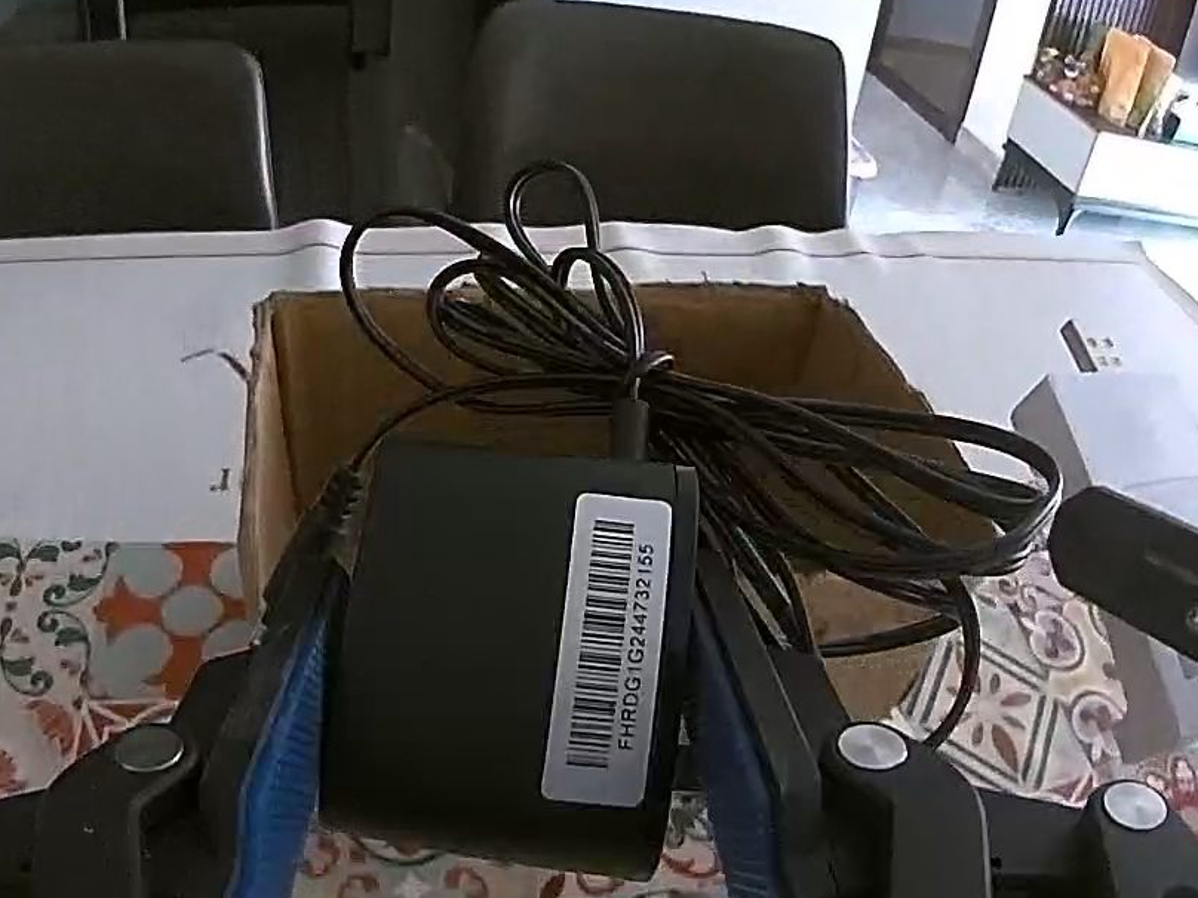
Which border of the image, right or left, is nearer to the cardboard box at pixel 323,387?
Left.

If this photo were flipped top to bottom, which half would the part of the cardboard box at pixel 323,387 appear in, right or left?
Left.

